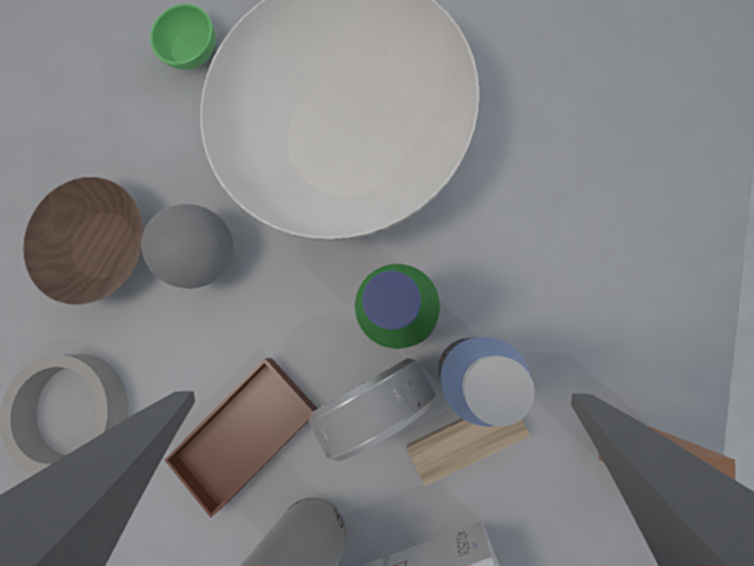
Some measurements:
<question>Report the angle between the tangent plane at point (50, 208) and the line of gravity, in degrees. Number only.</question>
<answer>41</answer>
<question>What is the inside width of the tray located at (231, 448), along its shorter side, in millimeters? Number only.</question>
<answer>54</answer>
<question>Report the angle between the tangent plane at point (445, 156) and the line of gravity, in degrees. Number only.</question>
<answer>43</answer>
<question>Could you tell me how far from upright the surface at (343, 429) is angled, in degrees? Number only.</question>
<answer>69</answer>
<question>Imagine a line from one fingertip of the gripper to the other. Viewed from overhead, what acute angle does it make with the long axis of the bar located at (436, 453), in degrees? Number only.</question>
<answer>26</answer>
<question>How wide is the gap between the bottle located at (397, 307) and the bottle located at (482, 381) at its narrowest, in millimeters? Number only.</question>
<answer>16</answer>
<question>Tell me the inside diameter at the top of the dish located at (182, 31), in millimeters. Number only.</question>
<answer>54</answer>
